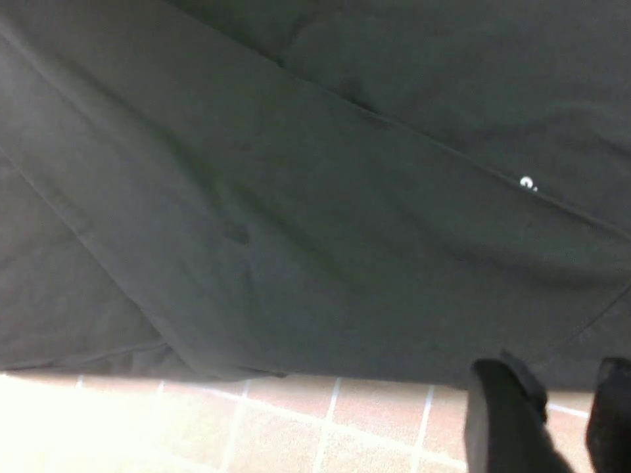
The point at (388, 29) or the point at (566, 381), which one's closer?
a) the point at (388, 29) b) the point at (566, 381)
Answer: b) the point at (566, 381)
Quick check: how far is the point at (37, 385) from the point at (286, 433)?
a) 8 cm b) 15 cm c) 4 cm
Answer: b) 15 cm
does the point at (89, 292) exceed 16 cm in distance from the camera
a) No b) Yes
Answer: b) Yes
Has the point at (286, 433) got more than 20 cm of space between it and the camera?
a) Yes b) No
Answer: a) Yes
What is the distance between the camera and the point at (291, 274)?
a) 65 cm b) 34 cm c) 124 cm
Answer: b) 34 cm
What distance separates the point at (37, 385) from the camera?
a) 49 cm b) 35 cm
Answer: b) 35 cm
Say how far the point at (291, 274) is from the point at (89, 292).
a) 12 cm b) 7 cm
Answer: a) 12 cm
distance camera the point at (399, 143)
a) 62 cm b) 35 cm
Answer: b) 35 cm
